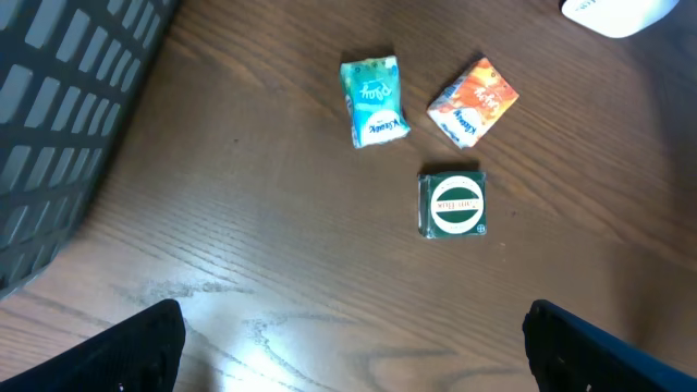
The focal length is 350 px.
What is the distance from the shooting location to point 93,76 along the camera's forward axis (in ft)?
0.68

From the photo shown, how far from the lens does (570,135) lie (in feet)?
1.28

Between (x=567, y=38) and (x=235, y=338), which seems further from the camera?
(x=567, y=38)

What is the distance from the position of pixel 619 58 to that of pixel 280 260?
0.43 meters

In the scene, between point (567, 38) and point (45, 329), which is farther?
point (567, 38)

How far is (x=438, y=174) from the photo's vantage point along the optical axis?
341 mm

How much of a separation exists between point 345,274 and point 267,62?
8.52 inches

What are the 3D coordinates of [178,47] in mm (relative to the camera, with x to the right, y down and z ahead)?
(-155, -133, 312)

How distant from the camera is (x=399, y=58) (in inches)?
13.75

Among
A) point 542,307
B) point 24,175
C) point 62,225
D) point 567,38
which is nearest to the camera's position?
point 542,307

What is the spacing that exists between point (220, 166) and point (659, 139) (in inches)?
19.40

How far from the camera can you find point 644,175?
41.1cm

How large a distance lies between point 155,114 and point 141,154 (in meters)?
0.04

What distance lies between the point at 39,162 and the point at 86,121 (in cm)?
4.3

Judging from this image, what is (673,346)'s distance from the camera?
43.5cm

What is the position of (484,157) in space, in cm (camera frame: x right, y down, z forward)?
(14.0, -4.2, 37.3)

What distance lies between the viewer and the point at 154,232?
31.8 cm

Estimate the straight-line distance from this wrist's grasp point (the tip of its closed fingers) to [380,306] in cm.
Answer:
28.0

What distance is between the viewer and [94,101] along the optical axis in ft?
0.72

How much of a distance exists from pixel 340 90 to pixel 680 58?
0.41 metres

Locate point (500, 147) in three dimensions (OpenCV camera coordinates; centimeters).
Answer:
(15.8, -5.2, 37.5)

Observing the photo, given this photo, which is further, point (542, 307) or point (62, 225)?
point (62, 225)

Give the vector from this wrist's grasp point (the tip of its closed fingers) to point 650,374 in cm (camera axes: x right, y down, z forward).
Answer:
(5.1, -0.4, -3.6)

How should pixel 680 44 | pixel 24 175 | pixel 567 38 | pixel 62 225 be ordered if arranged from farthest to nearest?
pixel 680 44 → pixel 567 38 → pixel 62 225 → pixel 24 175

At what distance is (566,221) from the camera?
396mm

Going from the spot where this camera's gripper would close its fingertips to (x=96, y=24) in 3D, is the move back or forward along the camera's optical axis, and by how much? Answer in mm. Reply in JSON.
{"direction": "forward", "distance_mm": 94}

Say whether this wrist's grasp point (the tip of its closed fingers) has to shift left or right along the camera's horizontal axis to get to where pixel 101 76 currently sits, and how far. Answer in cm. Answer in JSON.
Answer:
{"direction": "left", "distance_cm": 15.4}
